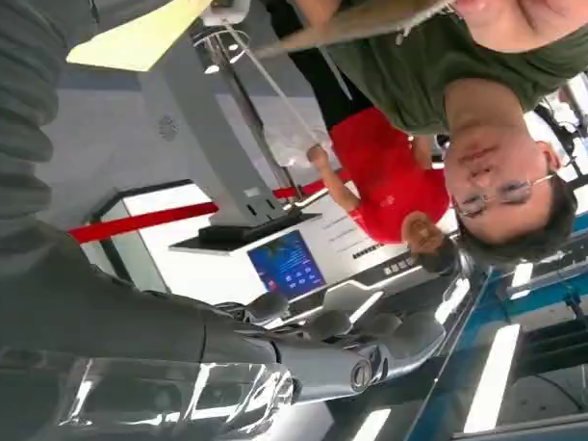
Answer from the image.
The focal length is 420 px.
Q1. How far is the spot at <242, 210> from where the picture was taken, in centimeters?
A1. 147 centimetres.

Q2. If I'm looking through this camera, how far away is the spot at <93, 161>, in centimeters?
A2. 270 centimetres.

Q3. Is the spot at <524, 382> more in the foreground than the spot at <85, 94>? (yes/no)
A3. No.

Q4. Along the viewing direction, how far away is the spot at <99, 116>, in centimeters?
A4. 228 centimetres.

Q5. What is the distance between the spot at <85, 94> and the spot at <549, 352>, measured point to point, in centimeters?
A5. 344 centimetres.

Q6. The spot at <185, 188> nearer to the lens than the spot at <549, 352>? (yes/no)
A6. No.

